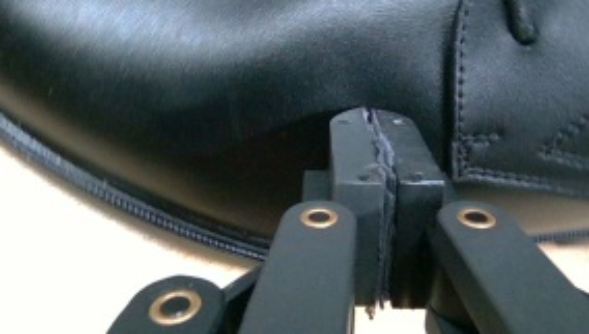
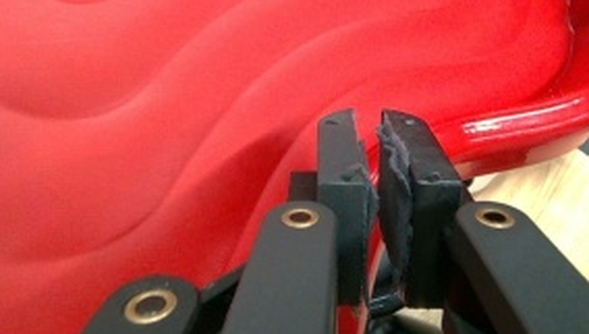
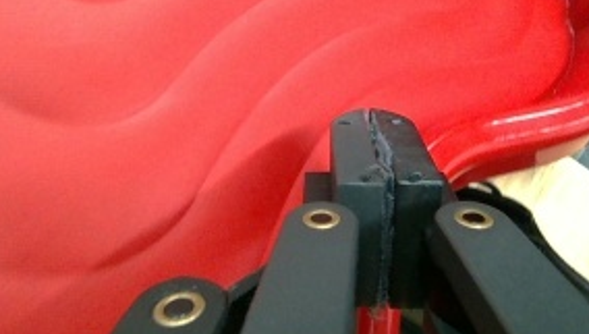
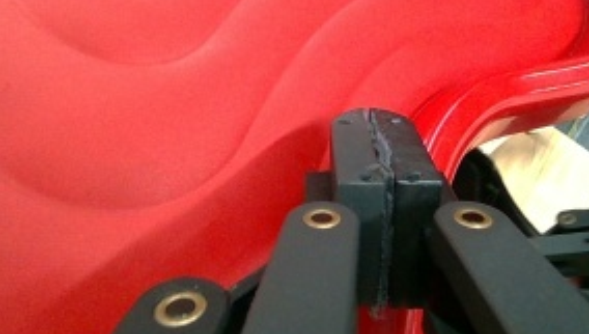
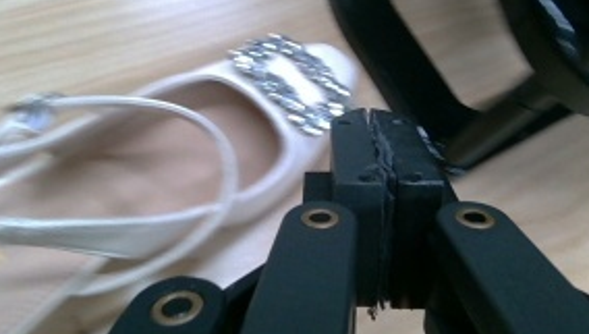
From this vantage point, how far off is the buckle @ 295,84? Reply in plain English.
I'd say 21.7 centimeters.
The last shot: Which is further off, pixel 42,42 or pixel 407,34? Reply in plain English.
Pixel 407,34 is deeper.
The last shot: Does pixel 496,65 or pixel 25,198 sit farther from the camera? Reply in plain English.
Pixel 496,65, I'd say.
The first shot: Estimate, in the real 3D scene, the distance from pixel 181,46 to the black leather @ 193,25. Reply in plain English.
That's roughly 0.6 centimeters.
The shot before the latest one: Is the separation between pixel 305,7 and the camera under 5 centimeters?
No
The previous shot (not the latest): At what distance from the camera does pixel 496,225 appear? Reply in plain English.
Around 7.1 centimeters.
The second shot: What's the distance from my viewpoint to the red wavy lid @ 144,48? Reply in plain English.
Approximately 10.7 centimeters.
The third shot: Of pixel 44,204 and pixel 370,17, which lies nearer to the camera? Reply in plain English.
Pixel 44,204, it seems.
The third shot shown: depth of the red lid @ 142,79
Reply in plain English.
Looks like 10.0 centimeters.
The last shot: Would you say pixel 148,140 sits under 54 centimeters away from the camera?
Yes
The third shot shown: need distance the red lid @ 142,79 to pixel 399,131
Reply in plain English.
My estimate is 5.7 centimeters.
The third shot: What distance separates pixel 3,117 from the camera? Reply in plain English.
I'd estimate 8.7 centimeters.
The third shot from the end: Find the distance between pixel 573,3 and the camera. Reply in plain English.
18.1 centimeters from the camera.
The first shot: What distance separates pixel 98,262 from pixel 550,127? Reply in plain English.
Roughly 13.7 centimeters.
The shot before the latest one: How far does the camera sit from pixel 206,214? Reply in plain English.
9.8 centimeters, roughly.
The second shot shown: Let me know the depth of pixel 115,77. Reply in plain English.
I'd say 10.4 centimeters.
